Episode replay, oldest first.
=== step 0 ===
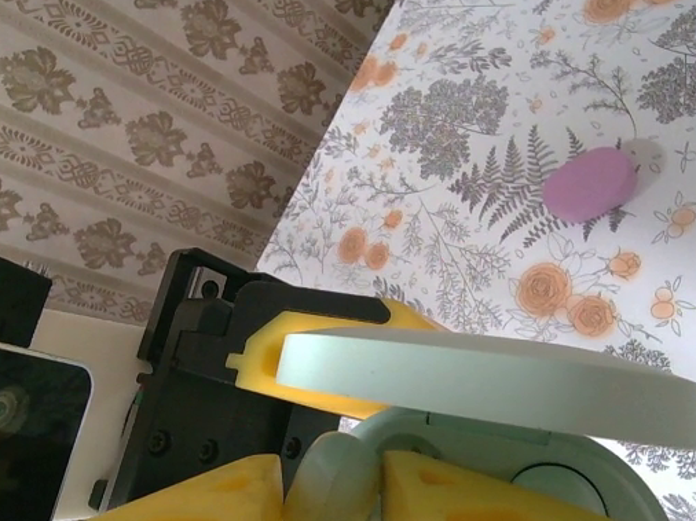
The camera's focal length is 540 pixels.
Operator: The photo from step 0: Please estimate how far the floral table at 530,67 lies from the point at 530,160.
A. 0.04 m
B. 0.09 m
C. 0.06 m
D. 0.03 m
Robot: B. 0.09 m
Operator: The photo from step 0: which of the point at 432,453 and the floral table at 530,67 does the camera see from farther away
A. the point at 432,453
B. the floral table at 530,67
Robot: B. the floral table at 530,67
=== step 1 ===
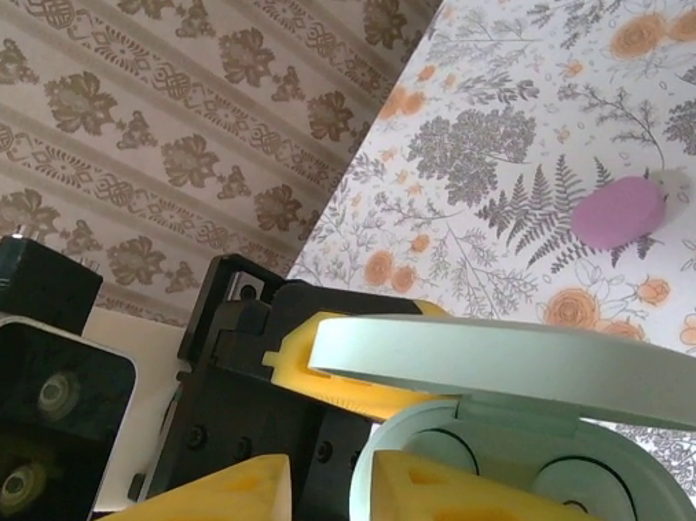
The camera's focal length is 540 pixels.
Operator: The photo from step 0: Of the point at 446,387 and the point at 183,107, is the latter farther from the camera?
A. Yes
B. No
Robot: A. Yes
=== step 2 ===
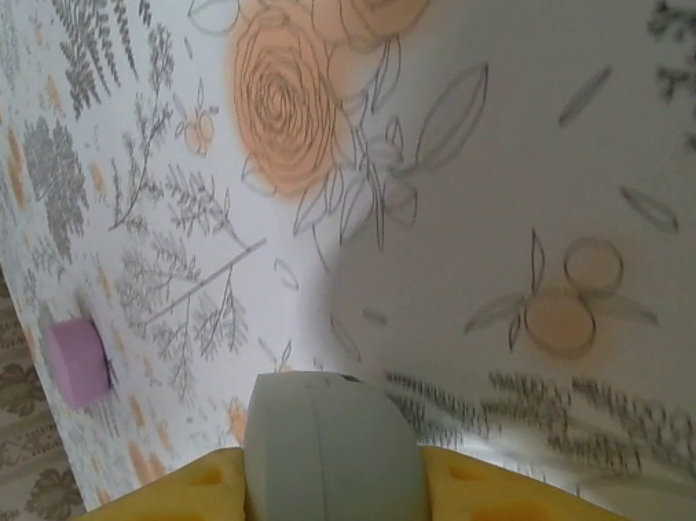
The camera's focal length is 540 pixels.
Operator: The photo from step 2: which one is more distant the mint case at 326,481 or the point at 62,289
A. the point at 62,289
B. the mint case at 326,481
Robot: A. the point at 62,289
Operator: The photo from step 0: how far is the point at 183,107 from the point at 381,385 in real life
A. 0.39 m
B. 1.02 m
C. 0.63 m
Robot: C. 0.63 m
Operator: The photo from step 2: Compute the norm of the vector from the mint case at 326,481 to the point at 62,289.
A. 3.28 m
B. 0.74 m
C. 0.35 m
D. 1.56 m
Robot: C. 0.35 m
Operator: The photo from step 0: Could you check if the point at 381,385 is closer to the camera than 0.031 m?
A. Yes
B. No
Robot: B. No
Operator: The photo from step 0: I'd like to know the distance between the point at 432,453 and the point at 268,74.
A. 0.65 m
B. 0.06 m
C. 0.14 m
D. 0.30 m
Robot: A. 0.65 m
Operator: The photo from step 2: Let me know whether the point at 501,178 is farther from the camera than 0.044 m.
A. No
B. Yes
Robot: B. Yes
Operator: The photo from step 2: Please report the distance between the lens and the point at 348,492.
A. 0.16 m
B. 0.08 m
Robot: B. 0.08 m
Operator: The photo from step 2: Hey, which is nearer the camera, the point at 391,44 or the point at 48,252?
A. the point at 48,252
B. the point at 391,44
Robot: B. the point at 391,44
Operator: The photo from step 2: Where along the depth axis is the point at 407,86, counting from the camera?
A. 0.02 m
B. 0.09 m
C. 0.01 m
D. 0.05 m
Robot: B. 0.09 m
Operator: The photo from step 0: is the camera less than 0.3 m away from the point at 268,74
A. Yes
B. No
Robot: B. No
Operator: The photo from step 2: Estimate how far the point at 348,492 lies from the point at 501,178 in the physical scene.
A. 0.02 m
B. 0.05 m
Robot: B. 0.05 m
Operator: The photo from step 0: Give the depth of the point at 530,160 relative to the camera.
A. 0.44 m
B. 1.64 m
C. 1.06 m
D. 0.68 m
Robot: A. 0.44 m
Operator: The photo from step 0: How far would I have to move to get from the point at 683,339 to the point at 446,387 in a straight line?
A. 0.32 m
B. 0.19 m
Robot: A. 0.32 m
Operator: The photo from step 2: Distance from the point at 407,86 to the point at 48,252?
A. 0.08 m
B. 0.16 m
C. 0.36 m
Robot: C. 0.36 m
